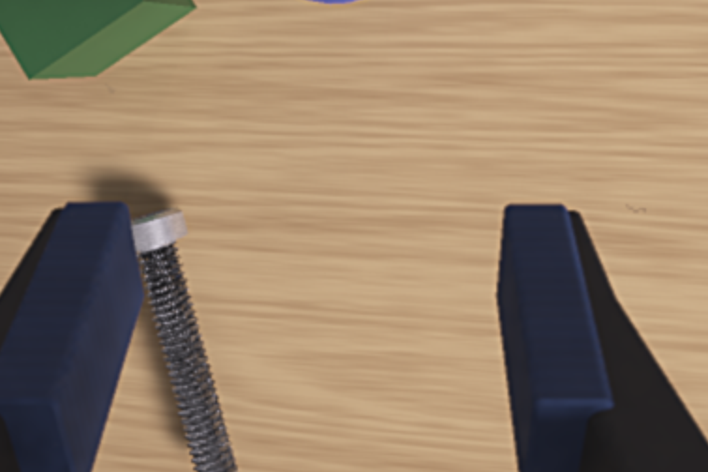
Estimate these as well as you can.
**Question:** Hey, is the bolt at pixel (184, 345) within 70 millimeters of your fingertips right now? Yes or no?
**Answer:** no

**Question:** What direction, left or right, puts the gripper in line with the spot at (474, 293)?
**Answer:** right

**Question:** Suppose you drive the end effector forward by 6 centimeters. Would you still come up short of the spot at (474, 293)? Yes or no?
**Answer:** yes

